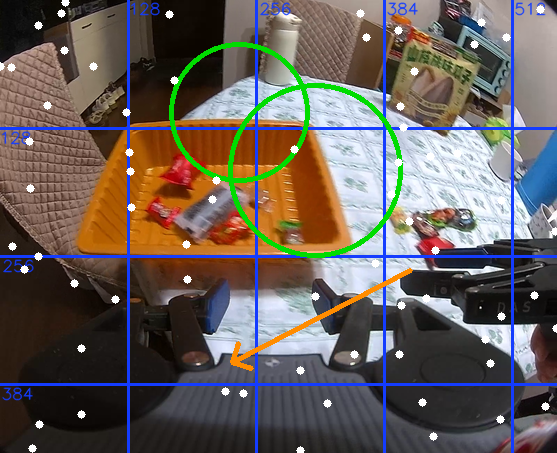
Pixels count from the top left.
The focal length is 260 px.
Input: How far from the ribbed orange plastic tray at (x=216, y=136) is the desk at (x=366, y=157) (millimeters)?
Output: 262 millimeters
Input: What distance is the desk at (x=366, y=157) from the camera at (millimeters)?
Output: 435 millimeters
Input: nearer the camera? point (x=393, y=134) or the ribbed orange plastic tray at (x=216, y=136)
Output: the ribbed orange plastic tray at (x=216, y=136)
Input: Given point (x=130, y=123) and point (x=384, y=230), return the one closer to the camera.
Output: point (x=384, y=230)
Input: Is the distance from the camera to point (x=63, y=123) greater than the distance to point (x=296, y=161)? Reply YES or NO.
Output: YES
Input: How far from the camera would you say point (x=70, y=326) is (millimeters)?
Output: 779 millimeters
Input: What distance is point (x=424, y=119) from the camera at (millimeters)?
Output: 560 millimeters
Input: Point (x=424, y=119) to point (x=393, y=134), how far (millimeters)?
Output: 161 millimeters
